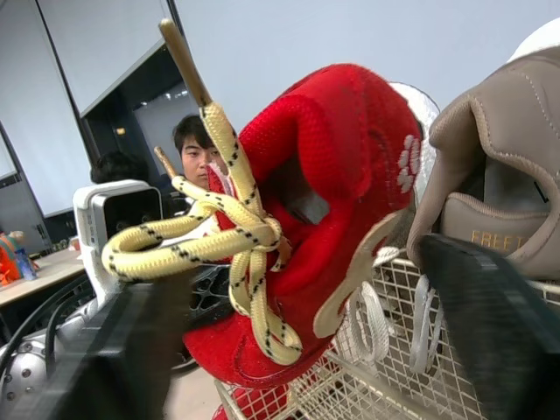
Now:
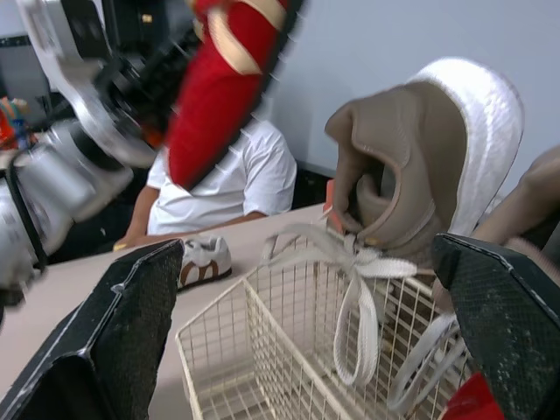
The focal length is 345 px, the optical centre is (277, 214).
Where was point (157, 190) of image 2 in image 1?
hidden
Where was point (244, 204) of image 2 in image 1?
hidden
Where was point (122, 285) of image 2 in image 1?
on the gripper
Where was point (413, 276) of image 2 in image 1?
[396, 255]
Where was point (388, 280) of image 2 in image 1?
[378, 266]
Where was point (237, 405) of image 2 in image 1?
out of view
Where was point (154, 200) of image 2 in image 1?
hidden
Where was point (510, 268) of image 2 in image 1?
on the gripper
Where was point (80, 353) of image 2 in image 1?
on the gripper
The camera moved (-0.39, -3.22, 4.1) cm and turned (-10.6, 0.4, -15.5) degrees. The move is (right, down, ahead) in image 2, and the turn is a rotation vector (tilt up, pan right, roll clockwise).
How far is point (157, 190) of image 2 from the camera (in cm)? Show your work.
Match in image 1: hidden, so can't triangulate
Depth by eye ≈ 102.8 cm
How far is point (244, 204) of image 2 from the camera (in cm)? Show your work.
Match in image 1: hidden, so can't triangulate
Depth by eye ≈ 95.3 cm
